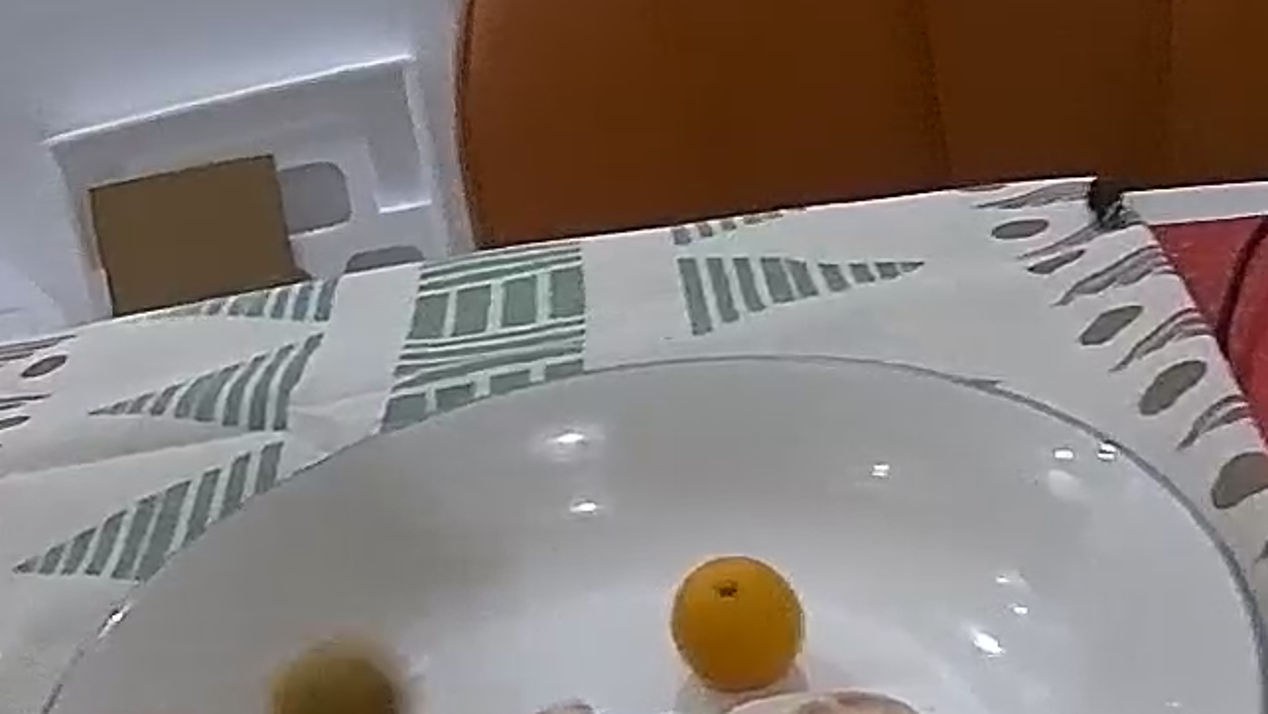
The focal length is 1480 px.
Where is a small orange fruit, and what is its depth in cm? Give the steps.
Pixel: (736, 612)
Edges: (671, 625), (803, 625)
Apparent size = 803 - 671 = 132 px
Actual size ~ 2.4 cm
Depth = focal length * actual size / apparent size = 1480 * 2.4 / 132 = 26.9 cm
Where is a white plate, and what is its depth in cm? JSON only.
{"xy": [988, 567], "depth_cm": 26.6}
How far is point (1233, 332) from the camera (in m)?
0.376
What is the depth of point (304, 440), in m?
0.405
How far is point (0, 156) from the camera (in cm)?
173.2
